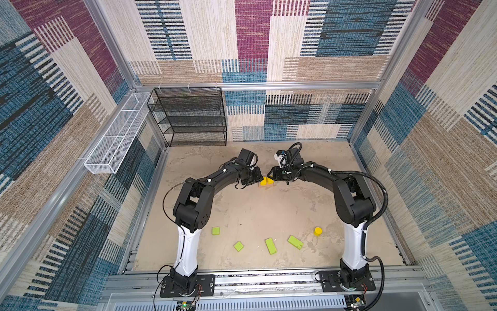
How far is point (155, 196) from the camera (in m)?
1.01
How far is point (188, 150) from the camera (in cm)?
119.2
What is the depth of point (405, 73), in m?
0.83
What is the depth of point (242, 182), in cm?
92.5
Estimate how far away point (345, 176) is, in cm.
59.4
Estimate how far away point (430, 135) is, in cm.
71.9
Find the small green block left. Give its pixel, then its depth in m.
(216, 230), 0.873 m
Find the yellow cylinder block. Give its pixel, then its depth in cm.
(318, 230), 85.7 cm
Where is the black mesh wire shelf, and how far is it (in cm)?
(185, 116), 112.2 cm
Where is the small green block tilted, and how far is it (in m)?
(238, 246), 0.834 m
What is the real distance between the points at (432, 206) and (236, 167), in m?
0.73
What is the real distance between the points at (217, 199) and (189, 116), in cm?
50.3
